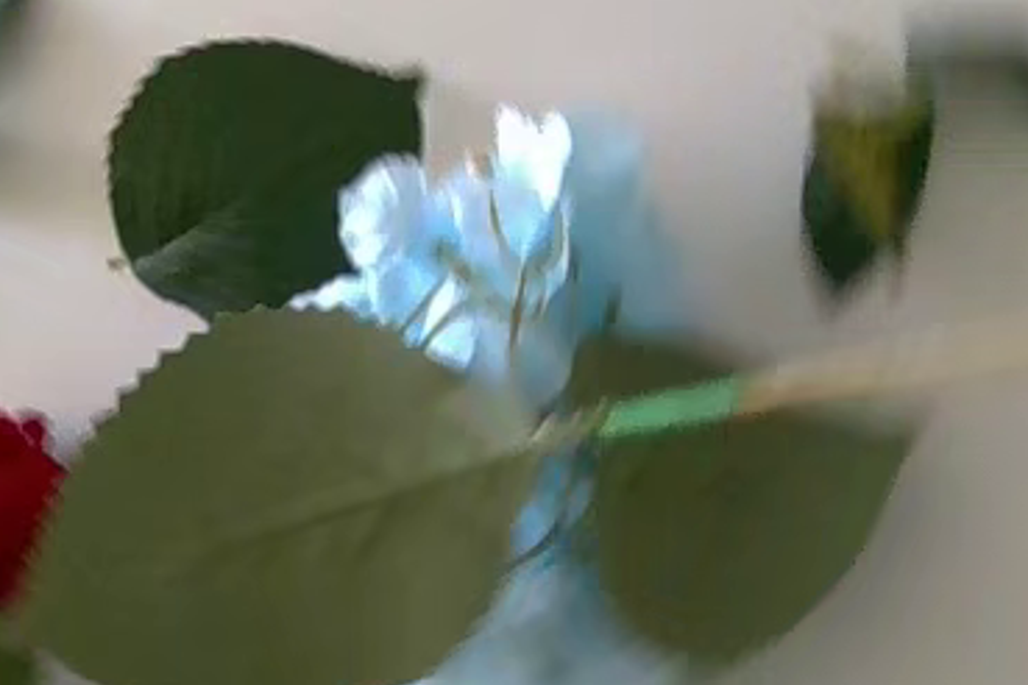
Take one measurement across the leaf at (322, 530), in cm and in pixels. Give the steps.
Physical size ≈ 9.1 cm
Edge pixels: (82, 451), (494, 588)
Size in pixels = sqrt((494 - 82)^2 + (588 - 451)^2) = 434 px
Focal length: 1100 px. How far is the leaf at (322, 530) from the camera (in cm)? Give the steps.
Depth = focal length * physical size / size in pixels = 1100 * 9.1 / 434 = 23.1 cm
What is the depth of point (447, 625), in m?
0.23
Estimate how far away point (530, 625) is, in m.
0.25
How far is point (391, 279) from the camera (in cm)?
27.5
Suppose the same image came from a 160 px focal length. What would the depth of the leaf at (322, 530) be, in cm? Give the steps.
Depth = focal length * physical size / size in pixels = 160 * 9.1 / 434 = 3.4 cm
